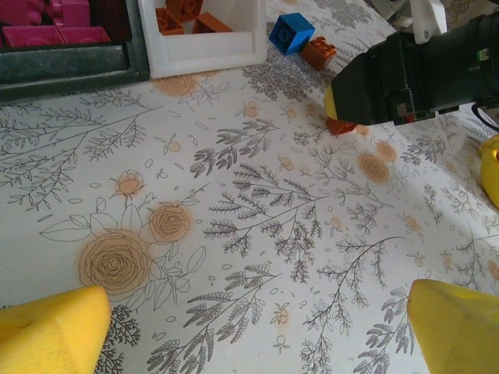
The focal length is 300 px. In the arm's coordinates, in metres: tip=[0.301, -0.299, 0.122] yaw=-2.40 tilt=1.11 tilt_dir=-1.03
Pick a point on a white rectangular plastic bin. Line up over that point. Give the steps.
White rectangular plastic bin: pixel (204, 51)
Where the gripper would land: (190, 346)
Error right in the image ≈ -0.021 m (measured in the arm's xy plane; from this camera angle, the point appears right of the landing spot)
Error up in the image ≈ 0.212 m
Image right, in the arm's axes = (cos(yaw), sin(yaw)) = (cos(-2.40), sin(-2.40)) = (-0.737, -0.675)
Image up, in the arm's axes = (-sin(yaw), cos(yaw)) = (0.675, -0.737)
Move = error right × image right + error up × image up = -0.021 × (-0.737, -0.675) + 0.212 × (0.675, -0.737) = (0.159, -0.142) m
Target = tip + move = (0.301, -0.299) + (0.159, -0.142) = (0.460, -0.441) m
Distance to move = √(0.159² + (-0.142)²) = 0.213 m
Lined up before moving (within 0.02 m)? 0.213 ≥ 0.02, so no
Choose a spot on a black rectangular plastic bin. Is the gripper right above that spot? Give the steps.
Black rectangular plastic bin: pixel (62, 62)
Where the gripper would land: (190, 346)
Error right in the image ≈ -0.107 m
Error up in the image ≈ 0.150 m
Image right, in the arm's axes = (cos(yaw), sin(yaw)) = (cos(-2.40), sin(-2.40)) = (-0.737, -0.675)
Image up, in the arm's axes = (-sin(yaw), cos(yaw)) = (0.675, -0.737)
Move = error right × image right + error up × image up = -0.107 × (-0.737, -0.675) + 0.150 × (0.675, -0.737) = (0.180, -0.038) m
Target = tip + move = (0.301, -0.299) + (0.180, -0.038) = (0.481, -0.337) m
Distance to move = √(0.180² + (-0.038)²) = 0.184 m
Lined up (within 0.02 m)? 0.184 ≥ 0.02, so no
